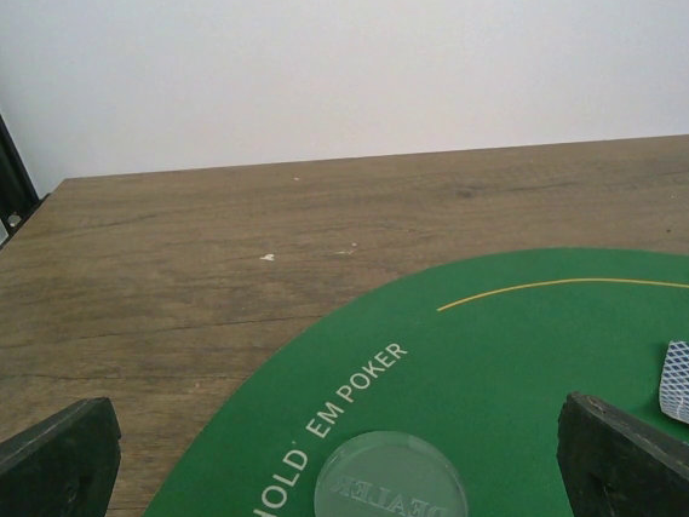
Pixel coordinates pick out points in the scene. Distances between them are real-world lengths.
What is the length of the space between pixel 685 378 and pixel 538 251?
123 mm

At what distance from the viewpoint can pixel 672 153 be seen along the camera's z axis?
462 mm

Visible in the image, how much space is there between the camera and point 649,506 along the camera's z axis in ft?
0.225

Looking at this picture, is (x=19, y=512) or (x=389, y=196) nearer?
(x=19, y=512)

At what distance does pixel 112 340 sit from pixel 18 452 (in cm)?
23.0

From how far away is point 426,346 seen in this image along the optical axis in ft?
0.867

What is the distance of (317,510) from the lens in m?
0.184

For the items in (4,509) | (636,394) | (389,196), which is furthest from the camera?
(389,196)

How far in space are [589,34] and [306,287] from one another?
356 mm

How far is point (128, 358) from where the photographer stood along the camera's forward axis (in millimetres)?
266

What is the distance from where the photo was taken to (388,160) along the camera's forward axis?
0.474m

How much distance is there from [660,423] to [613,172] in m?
0.282

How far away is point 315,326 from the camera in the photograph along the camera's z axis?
28.0 cm

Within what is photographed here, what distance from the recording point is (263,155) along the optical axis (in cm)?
47.5

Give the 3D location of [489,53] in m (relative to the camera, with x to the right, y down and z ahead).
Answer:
(0.134, -0.189, 0.437)

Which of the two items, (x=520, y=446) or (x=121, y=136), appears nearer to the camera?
(x=520, y=446)

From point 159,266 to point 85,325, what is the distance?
0.066m

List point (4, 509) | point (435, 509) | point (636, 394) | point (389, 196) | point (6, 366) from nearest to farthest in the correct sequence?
point (4, 509) → point (435, 509) → point (636, 394) → point (6, 366) → point (389, 196)

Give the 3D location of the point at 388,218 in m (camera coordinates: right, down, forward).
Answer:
(0.035, -0.032, 0.382)

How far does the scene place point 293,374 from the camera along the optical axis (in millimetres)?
251

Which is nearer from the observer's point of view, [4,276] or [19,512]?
[19,512]

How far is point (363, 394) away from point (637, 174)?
13.73 inches

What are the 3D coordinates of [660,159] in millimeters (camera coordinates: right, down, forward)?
(301, -95, 453)
